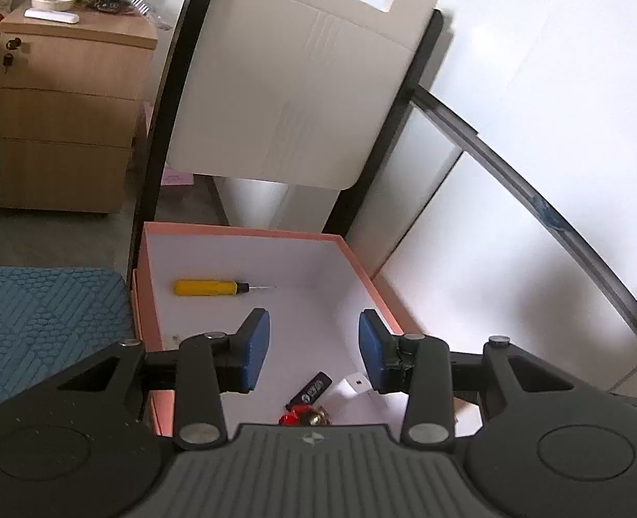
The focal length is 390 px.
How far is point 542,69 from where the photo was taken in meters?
0.379

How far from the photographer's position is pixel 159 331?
1.152ft

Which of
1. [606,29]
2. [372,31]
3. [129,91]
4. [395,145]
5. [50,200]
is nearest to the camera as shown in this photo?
[606,29]

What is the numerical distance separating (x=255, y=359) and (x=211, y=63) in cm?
37.1

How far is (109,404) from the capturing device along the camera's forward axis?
65 mm

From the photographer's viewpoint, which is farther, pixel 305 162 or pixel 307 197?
pixel 307 197

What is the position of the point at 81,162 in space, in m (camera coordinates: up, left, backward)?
(0.254, 0.660, -0.907)

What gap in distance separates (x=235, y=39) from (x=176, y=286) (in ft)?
1.123

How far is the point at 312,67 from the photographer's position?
43.5cm

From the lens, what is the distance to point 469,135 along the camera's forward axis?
482 millimetres

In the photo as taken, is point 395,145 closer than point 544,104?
No

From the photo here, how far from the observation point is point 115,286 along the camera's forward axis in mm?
489

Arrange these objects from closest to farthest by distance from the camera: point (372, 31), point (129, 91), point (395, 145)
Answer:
point (372, 31) → point (395, 145) → point (129, 91)

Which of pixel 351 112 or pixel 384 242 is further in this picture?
pixel 384 242

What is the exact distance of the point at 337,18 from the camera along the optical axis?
401mm

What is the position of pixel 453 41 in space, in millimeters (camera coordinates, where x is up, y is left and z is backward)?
(327, -208, -499)

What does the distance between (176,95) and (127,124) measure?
25.48 inches

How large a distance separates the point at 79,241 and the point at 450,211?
39.99 inches

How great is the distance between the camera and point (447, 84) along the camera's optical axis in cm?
51.9

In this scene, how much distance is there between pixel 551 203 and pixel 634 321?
0.563 ft

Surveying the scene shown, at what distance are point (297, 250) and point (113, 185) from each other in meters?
0.735

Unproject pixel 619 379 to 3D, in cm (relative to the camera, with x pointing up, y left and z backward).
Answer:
(-14.5, -33.8, -32.2)

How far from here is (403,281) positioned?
583mm
